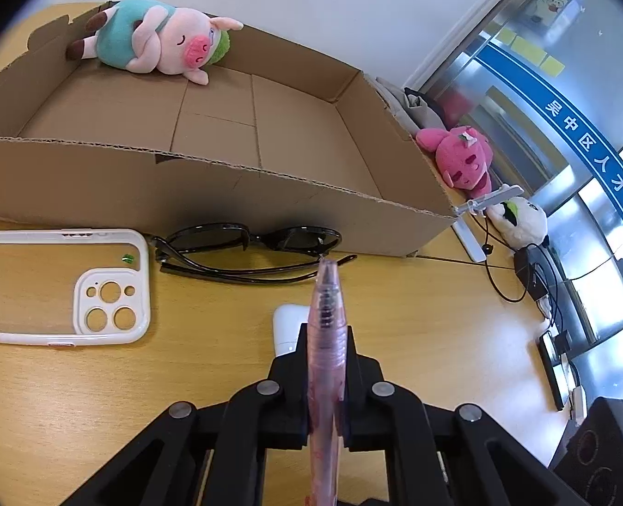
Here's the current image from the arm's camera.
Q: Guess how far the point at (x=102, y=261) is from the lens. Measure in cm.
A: 14.6 centimeters
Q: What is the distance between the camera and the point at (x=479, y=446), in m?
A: 0.046 meters
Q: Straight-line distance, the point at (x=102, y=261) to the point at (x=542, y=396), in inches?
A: 24.0 inches
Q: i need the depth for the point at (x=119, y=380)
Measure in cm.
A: 11.8 centimeters
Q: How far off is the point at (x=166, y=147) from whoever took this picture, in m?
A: 0.216 meters
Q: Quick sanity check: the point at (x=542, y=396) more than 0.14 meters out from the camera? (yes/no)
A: Yes
